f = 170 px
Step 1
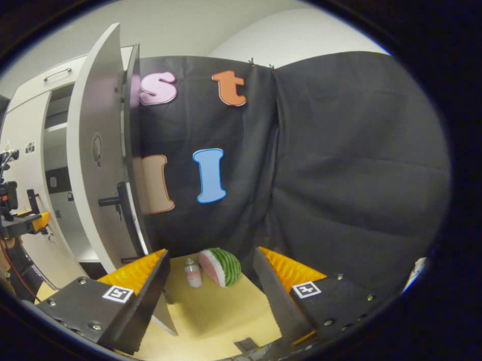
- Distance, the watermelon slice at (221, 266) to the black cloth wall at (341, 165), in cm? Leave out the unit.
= 73.2
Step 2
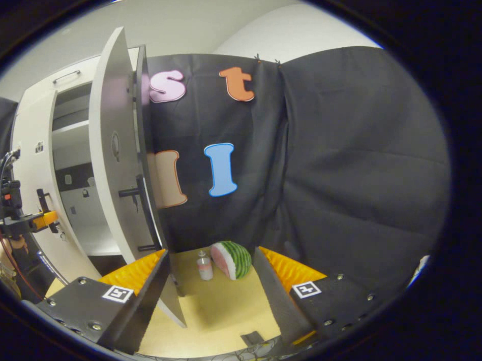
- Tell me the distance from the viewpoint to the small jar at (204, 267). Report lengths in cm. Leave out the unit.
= 69.9
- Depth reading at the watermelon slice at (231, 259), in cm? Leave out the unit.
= 68.7
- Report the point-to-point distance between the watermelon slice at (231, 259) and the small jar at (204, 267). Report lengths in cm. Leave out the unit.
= 15.4
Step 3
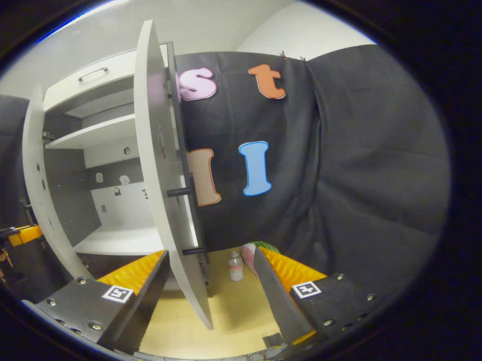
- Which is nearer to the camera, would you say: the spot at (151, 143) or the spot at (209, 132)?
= spot at (151, 143)
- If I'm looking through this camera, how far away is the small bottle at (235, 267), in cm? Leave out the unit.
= 71.4
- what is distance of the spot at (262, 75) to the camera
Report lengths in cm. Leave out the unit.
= 72.1
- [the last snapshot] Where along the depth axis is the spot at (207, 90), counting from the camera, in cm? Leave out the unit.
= 71.0
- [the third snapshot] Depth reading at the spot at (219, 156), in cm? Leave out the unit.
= 80.7
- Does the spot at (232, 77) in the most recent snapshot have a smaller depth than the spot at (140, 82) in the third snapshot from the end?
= nope
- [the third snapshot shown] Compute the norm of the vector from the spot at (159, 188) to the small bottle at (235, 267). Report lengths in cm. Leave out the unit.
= 74.7
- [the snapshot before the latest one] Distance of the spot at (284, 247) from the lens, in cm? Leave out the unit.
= 115.5
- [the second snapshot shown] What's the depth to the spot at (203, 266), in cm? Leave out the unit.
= 69.9
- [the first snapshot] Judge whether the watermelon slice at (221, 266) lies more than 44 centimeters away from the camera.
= yep
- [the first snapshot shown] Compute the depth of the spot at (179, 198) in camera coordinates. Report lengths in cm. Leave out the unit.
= 79.8
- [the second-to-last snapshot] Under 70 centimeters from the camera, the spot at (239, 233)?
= nope
